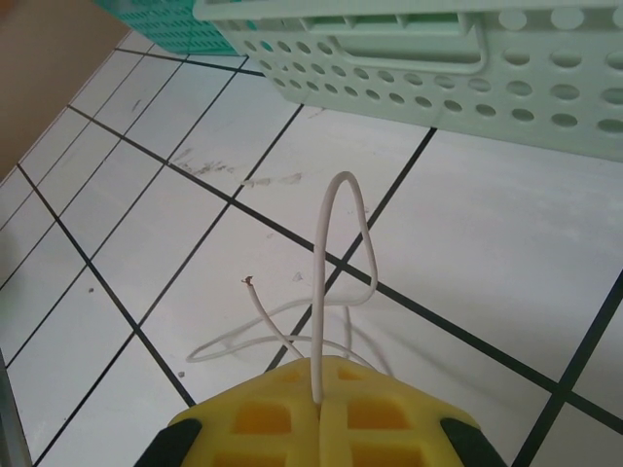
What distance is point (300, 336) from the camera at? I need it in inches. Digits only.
7.1
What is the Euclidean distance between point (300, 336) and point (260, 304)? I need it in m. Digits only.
0.031
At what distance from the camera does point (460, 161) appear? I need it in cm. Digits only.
18.2
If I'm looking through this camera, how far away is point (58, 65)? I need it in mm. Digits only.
548
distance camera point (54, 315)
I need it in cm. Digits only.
29.1
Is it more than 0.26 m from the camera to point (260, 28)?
No.
